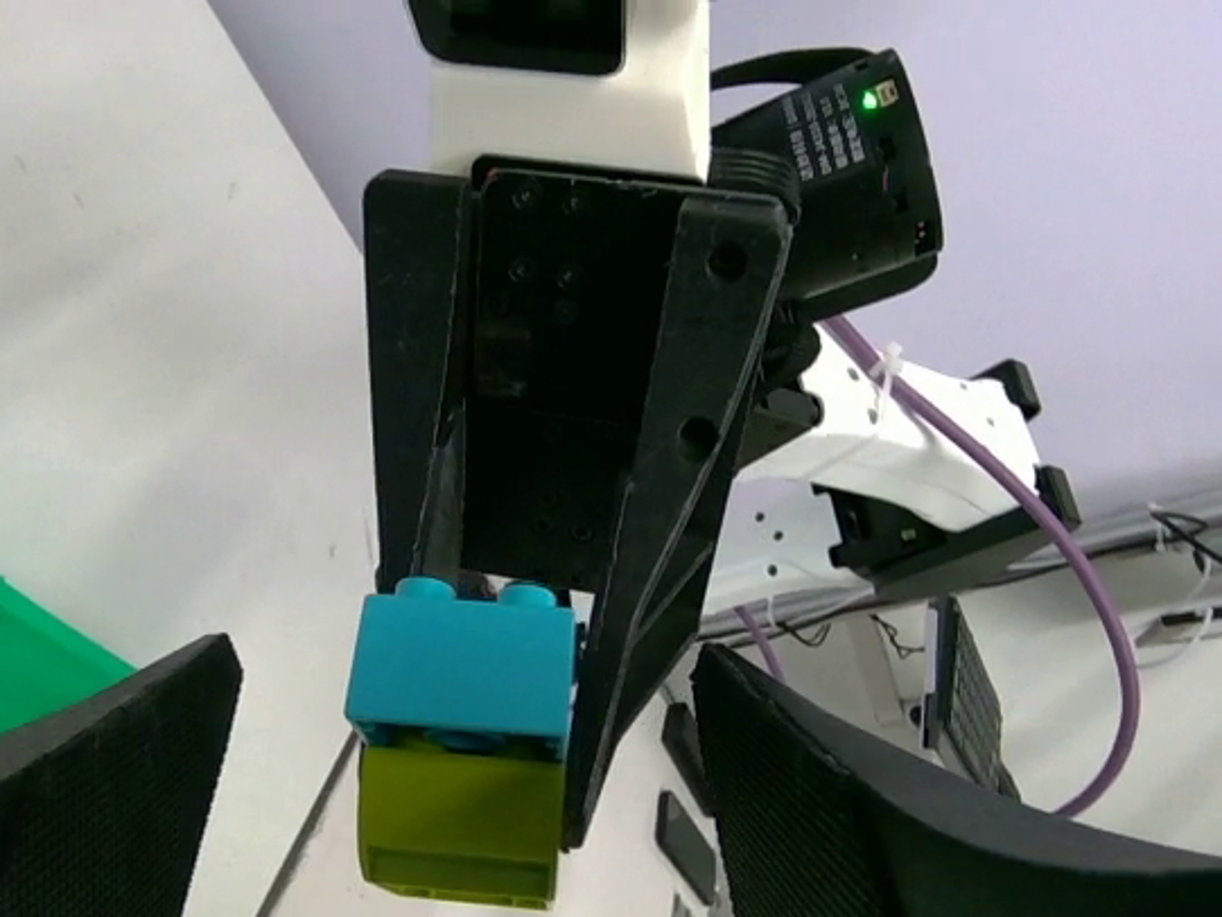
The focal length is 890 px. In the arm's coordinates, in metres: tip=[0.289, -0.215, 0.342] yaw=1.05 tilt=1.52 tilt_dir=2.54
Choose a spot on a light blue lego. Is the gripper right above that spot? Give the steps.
Light blue lego: at (470, 676)
Going straight down, the gripper lands: left of the picture
Offset right in the picture ~ -0.015 m, after correcting for the viewing angle (in raw pixels, the point is right of the landing spot)
Offset up in the picture ~ -0.014 m
Picture right, in the arm's axes = (cos(yaw), sin(yaw)) = (cos(1.05), sin(1.05)) = (0.498, 0.867)
Picture up, in the arm's axes = (-sin(yaw), cos(yaw)) = (-0.867, 0.498)
Move = offset right * picture right + offset up * picture up = -0.015 * (0.498, 0.867) + (-0.014) * (-0.867, 0.498) = (0.005, -0.020) m
Goal = tip + move = (0.289, -0.215) + (0.005, -0.020) = (0.294, -0.235) m
Distance to move = sqrt(0.005**2 + (-0.020)**2) = 0.021 m
Lined up (within 0.02 m)? 0.021 >= 0.02, so no
